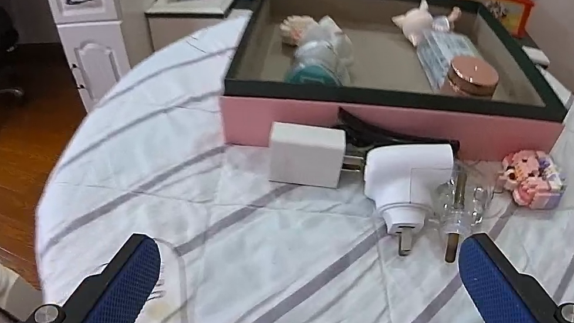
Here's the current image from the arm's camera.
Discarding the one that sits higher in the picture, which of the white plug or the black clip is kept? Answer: the white plug
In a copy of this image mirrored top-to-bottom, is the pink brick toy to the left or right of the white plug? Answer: right
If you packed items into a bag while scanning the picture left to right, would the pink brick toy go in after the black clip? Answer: yes
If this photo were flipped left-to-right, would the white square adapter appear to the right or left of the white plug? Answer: right
